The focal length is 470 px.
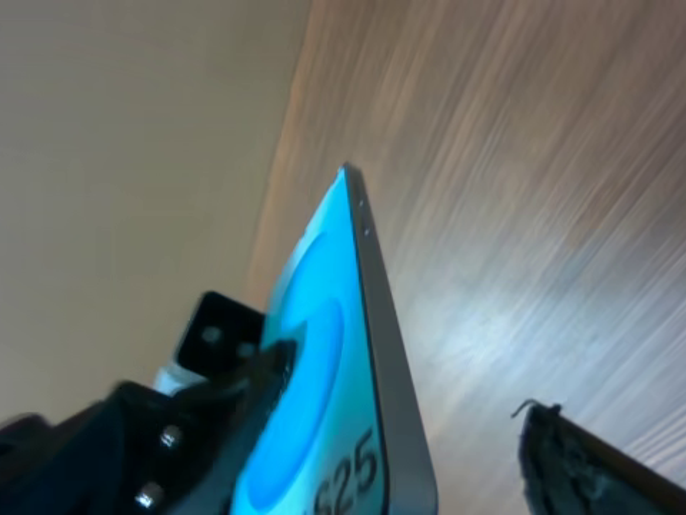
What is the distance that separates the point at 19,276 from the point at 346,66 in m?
0.43

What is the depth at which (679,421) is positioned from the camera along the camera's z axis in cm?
35.3

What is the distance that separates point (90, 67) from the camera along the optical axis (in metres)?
0.42

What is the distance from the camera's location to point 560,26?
0.36 meters

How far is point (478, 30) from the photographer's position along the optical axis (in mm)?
403

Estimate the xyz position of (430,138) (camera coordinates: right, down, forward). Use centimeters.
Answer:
(8.6, -11.7, 45.9)

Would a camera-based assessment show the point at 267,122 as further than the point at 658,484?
Yes

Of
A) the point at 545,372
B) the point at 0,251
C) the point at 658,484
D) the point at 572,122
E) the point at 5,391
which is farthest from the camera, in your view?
the point at 5,391

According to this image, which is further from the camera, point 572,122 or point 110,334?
point 110,334

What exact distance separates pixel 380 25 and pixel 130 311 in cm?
49.0

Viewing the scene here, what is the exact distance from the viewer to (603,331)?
37.9cm

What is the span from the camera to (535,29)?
1.215ft

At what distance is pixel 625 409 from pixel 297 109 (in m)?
0.47

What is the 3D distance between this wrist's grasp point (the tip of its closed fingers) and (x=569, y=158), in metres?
0.35

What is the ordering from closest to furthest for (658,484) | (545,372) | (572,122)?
(658,484) < (572,122) < (545,372)

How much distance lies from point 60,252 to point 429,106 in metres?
0.43

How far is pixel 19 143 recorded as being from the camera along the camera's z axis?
1.366 ft

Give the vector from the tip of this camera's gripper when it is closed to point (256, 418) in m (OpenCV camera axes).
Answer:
(-0.019, 0.009, 0.031)

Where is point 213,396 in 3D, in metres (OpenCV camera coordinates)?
(-0.043, 0.047, 0.154)

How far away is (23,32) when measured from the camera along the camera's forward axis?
36.8cm

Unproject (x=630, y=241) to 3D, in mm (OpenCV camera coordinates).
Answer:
(214, -12, 352)

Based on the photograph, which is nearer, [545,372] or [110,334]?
[545,372]

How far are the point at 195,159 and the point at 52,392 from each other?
1.287ft

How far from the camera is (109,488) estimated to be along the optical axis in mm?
87

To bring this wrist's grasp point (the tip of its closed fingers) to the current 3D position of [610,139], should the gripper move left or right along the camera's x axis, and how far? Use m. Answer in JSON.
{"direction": "right", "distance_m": 0.202}

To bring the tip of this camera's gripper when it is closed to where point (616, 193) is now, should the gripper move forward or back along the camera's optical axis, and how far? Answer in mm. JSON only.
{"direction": "forward", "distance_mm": 258}

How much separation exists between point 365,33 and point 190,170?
0.26 meters
